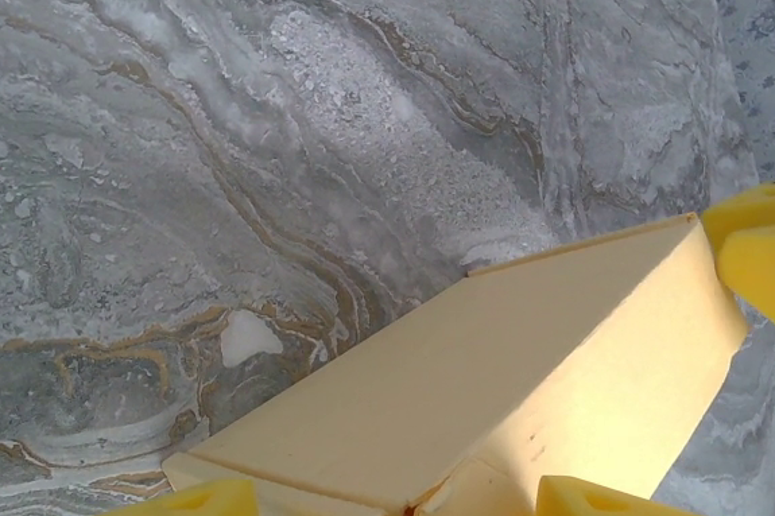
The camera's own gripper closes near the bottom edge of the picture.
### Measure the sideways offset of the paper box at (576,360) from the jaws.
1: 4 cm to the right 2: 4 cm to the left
1

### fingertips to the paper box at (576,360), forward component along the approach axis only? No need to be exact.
3 cm

